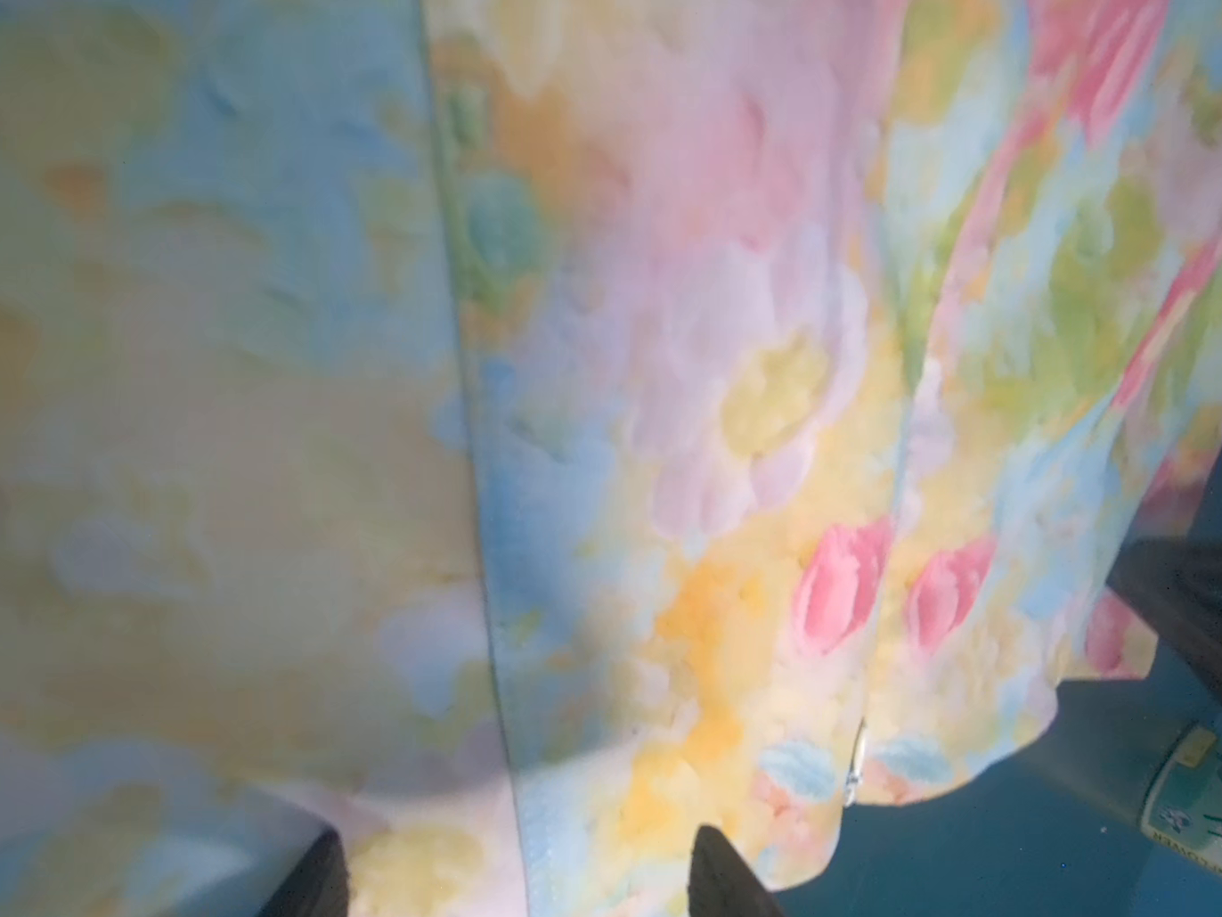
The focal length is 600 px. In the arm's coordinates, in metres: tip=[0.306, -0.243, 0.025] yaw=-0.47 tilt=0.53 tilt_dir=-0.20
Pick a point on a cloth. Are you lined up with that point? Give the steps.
Cloth: at (468, 391)
Going straight down, the gripper lands at: (499, 780)
Offset right in the image ≈ -0.004 m
Offset up in the image ≈ 0.063 m
Image right, in the arm's axes = (cos(yaw), sin(yaw)) = (cos(-0.47), sin(-0.47)) = (0.892, -0.453)
Image up, in the arm's axes = (-sin(yaw), cos(yaw)) = (0.453, 0.892)
Move = offset right * image right + offset up * image up = -0.004 * (0.892, -0.453) + 0.063 * (0.453, 0.892) = (0.025, 0.058) m
New position = tip + move = (0.306, -0.243) + (0.025, 0.058) = (0.331, -0.185) m
Distance to move = sqrt(0.025^2 + 0.058^2) = 0.063 m
Lined up (within 0.02 m)? 0.063 >= 0.02, so no
